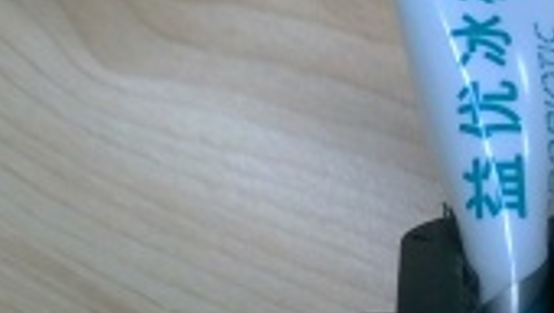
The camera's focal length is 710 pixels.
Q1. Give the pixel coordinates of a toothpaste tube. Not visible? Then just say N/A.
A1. (519, 86)

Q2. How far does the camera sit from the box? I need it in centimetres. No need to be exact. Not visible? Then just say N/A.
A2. N/A

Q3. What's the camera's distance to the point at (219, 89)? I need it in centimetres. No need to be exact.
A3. 19

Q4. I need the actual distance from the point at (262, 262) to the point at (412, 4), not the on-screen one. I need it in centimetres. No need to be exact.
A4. 9

